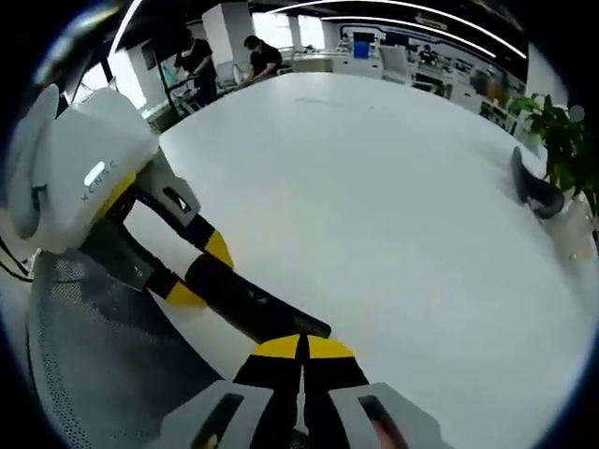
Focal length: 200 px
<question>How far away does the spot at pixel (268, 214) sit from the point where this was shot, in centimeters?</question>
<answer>22.9</answer>
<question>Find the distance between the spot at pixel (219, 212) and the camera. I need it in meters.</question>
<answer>0.242</answer>
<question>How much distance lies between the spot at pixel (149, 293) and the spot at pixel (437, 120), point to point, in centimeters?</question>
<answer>71.7</answer>
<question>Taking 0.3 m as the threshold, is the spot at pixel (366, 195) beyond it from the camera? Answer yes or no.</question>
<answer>No.</answer>
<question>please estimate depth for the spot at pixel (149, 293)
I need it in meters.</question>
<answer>0.184</answer>
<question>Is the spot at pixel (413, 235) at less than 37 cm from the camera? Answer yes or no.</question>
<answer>Yes.</answer>
